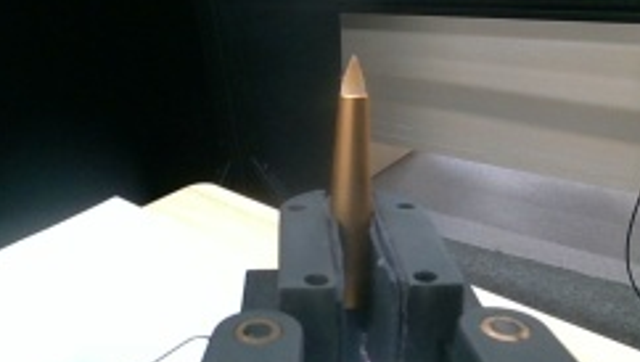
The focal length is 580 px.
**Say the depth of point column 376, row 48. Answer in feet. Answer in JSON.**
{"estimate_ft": 5.3}

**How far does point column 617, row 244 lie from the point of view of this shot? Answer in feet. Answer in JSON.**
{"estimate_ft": 5.0}

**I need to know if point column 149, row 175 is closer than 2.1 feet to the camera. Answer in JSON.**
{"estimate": false}

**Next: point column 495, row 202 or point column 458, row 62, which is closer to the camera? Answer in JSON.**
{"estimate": "point column 458, row 62"}

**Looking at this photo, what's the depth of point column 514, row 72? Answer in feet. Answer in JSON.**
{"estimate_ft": 4.5}

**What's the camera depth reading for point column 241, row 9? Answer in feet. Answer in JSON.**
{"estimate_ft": 4.4}

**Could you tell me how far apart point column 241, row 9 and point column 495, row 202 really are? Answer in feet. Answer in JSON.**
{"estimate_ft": 3.2}

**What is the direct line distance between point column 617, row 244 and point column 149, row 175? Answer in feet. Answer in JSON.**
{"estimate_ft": 4.0}

